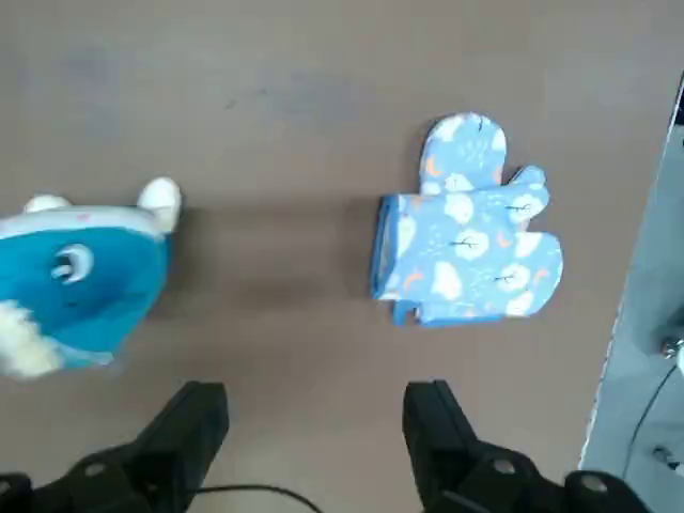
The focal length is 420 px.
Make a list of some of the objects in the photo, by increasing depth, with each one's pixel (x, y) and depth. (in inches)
1. blue plush toy: [75, 281]; 10.3 in
2. blue plush toy: [459, 250]; 19.3 in

